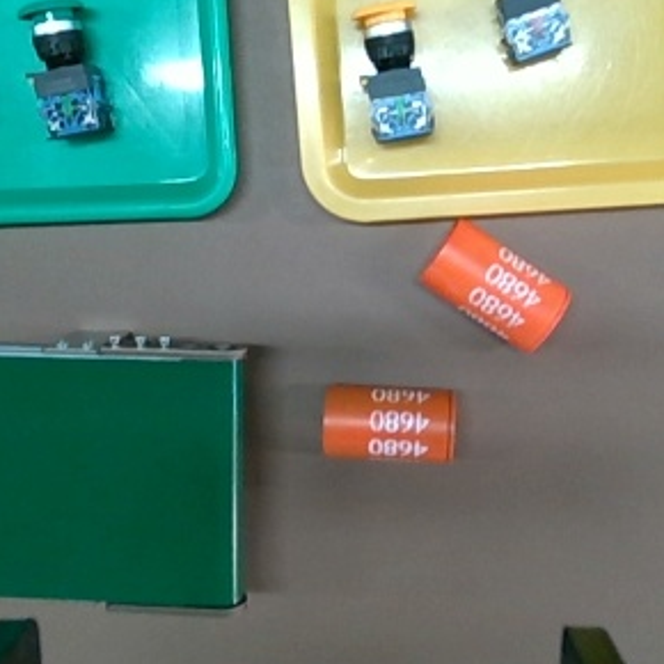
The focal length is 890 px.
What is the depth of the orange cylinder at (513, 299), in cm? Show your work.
True span ≈ 8.2 cm
Edges: (440, 250), (556, 328)
Span in the image = √((556 − 440)² + (328 − 250)²) = 140 px
Depth = focal length × true span ÷ span in the image = 890 × 8.2 ÷ 140 = 52.1 cm
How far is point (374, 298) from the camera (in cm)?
56.0
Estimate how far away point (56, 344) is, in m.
0.572
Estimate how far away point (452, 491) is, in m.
0.578
